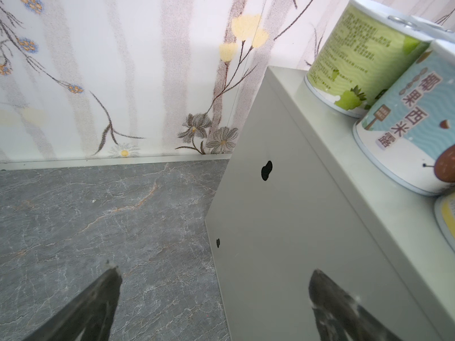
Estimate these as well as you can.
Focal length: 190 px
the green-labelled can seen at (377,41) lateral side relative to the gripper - right
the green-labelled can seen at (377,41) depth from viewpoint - 133 mm
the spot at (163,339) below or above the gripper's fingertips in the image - below
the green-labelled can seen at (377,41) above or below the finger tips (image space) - above
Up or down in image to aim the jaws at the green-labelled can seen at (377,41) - up
